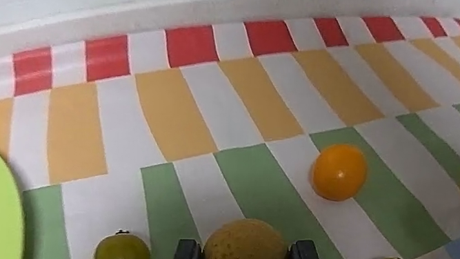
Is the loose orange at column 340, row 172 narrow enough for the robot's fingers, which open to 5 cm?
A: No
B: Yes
B
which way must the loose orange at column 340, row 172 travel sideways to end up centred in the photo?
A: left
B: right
A
